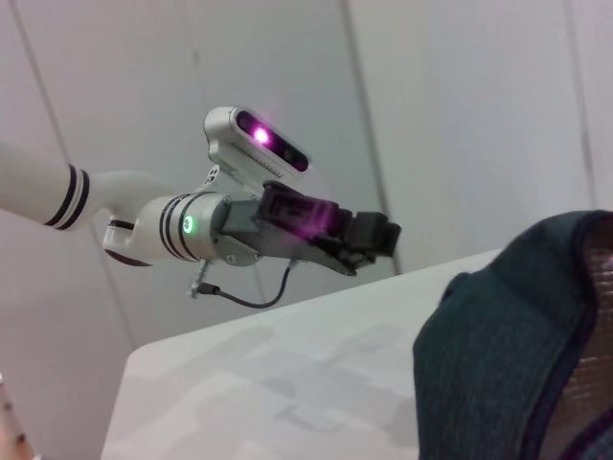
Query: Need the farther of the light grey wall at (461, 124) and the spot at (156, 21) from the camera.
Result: Farther: the spot at (156, 21)
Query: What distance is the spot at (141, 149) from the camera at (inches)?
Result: Its depth is about 51.2 in.
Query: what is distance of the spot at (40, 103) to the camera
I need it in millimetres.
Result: The spot at (40, 103) sits about 1266 mm away.
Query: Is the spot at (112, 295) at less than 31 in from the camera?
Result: no
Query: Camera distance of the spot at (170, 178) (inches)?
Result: Somewhere near 51.8 in.
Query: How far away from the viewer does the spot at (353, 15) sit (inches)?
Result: Around 46.8 in.
